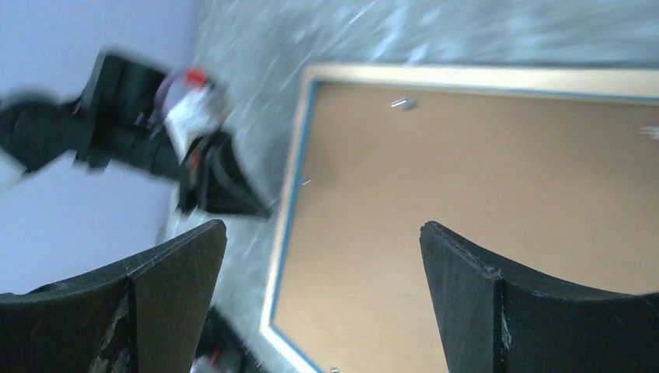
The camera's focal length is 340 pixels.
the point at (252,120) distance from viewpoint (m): 0.49
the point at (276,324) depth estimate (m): 0.42
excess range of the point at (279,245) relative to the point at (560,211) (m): 0.19
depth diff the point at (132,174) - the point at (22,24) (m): 0.17
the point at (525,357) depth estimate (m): 0.07
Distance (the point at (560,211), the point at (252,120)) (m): 0.39
